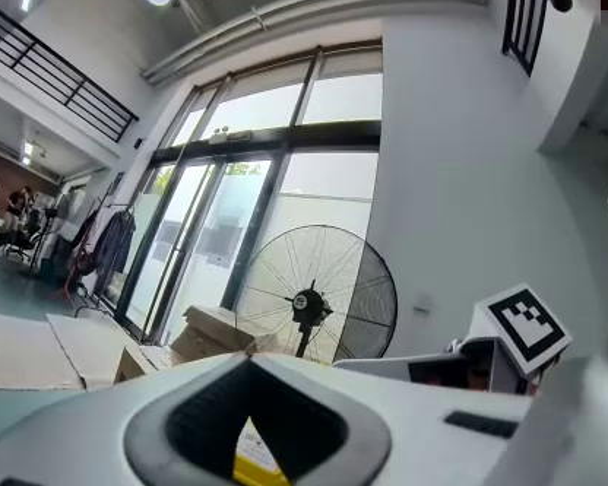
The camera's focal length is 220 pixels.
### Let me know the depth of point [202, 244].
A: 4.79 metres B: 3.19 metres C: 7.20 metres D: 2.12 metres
D

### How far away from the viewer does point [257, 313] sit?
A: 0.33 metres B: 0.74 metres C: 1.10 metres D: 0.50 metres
C

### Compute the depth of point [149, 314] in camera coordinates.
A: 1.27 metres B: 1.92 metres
B

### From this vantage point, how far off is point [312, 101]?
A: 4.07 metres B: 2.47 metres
B

